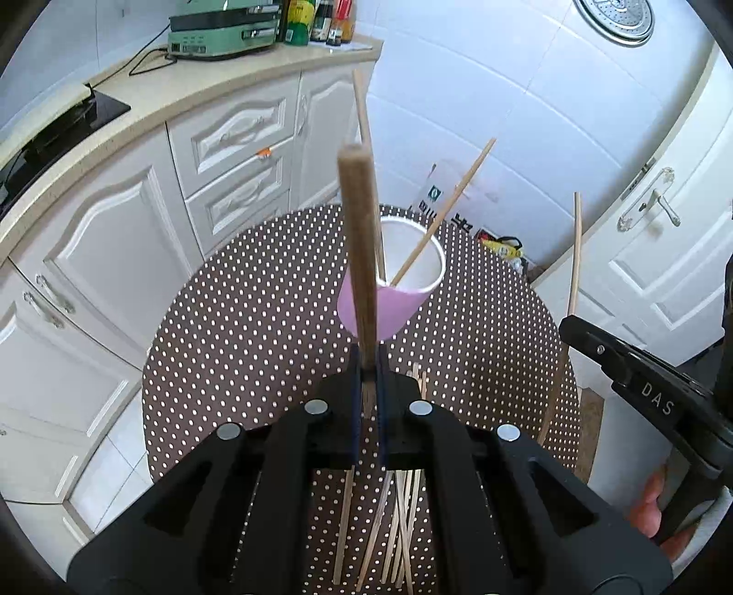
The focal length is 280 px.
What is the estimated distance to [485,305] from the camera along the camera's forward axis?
0.358 metres

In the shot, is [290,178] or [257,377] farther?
[290,178]

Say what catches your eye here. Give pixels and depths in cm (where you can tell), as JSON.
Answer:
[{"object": "pink cup", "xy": [390, 311], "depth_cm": 23.5}, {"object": "chopstick", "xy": [360, 252]}, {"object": "brown dotted round table", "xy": [252, 320], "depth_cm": 27.3}]

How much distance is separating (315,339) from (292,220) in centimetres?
16.6

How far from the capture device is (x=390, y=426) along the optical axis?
0.072m

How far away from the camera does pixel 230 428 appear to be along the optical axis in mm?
63

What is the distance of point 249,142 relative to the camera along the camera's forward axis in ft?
1.994

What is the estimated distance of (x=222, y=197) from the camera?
2.127 ft

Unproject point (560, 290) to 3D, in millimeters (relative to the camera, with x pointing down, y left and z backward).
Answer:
(22, -641, -786)

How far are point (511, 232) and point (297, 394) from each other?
3.473 feet

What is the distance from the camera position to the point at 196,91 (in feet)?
1.192

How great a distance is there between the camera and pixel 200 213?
606mm

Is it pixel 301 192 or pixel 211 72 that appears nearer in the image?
pixel 211 72

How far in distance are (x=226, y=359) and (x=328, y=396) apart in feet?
0.675

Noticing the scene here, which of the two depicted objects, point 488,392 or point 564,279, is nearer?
point 488,392

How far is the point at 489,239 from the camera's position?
3.524ft

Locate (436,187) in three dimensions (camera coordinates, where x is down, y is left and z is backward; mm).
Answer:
(-333, -237, -915)

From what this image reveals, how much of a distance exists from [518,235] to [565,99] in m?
0.583
